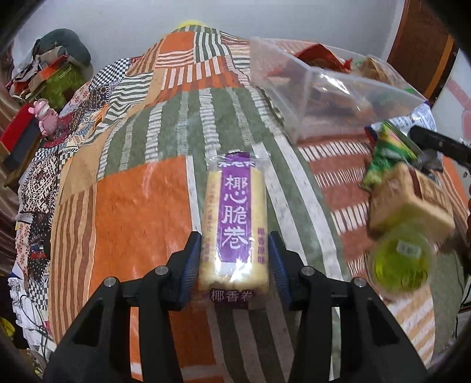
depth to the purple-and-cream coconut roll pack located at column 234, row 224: 113 millimeters
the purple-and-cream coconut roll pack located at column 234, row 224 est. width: 42 millimeters
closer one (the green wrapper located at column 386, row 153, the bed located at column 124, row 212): The green wrapper
